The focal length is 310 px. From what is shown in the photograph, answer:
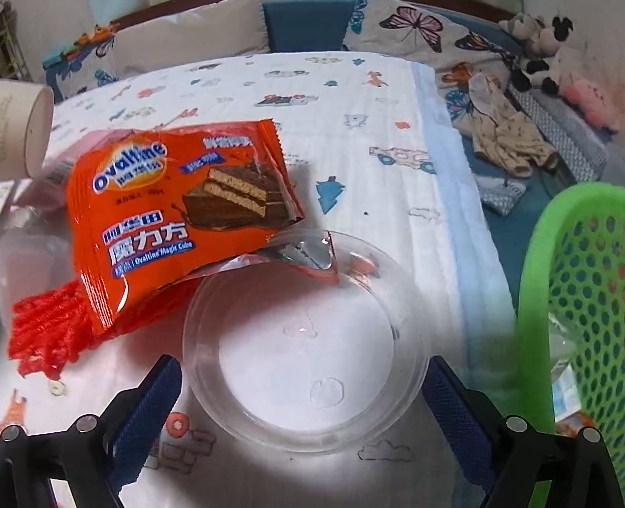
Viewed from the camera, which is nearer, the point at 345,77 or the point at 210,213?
the point at 210,213

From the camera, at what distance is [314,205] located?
17.6cm

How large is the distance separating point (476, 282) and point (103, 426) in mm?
163

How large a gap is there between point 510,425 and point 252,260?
0.327 feet

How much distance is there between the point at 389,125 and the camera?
9.34 inches

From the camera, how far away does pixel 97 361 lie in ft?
0.386

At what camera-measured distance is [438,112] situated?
0.260 m

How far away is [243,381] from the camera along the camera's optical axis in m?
0.115

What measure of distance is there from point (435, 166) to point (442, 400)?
16.2cm

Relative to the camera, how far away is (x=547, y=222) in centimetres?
12.8

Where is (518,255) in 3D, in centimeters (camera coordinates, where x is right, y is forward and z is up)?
(41.4, 52.1, 0.4)

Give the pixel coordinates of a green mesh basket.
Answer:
(620, 360)

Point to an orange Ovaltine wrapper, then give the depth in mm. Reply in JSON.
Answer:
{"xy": [179, 215], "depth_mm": 99}

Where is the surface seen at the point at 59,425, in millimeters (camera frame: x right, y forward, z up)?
(-124, 94, -81)

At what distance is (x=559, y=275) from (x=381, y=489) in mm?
219

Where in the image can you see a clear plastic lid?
(306, 345)

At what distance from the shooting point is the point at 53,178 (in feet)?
0.554

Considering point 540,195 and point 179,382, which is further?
point 540,195

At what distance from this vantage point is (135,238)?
8.7 cm

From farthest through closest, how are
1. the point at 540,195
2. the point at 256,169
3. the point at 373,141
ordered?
the point at 540,195 > the point at 373,141 > the point at 256,169
